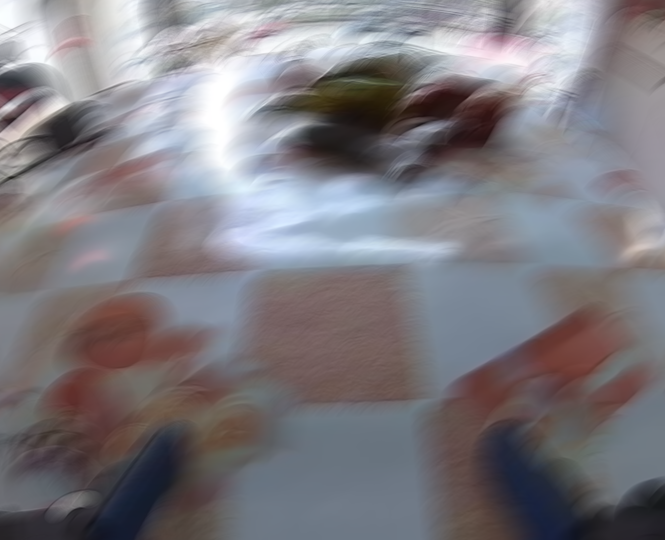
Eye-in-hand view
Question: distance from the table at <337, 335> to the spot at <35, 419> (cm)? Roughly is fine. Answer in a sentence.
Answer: The distance of the table at <337, 335> from the spot at <35, 419> is about 14 centimetres.

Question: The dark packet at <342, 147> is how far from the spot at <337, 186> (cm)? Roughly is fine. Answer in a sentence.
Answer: The distance of the spot at <337, 186> from the dark packet at <342, 147> is about 3 centimetres.

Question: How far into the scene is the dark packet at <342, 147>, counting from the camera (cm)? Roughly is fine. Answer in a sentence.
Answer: Measured from the camera, the dark packet at <342, 147> is 22 centimetres away.

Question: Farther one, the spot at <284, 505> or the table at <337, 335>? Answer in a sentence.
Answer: Of the spot at <284, 505> and the table at <337, 335>, the more distant from the viewpoint is the table at <337, 335>.

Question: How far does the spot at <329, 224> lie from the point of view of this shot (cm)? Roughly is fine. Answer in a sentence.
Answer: The distance from the camera to the spot at <329, 224> is 18 centimetres.

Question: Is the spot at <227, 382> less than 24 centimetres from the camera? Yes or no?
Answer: yes

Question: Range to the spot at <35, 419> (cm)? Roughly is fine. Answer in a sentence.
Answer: The camera sees the spot at <35, 419> at a depth of 10 centimetres.

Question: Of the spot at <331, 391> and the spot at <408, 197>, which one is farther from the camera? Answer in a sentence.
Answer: Measured from the camera, the farther of the spot at <408, 197> and the spot at <331, 391> is the spot at <408, 197>.

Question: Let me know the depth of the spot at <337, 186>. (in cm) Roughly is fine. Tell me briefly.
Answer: The depth of the spot at <337, 186> is 20 centimetres.

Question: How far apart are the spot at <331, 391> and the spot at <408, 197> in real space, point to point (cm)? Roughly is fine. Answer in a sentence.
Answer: The distance separating the spot at <331, 391> and the spot at <408, 197> is roughly 12 centimetres.

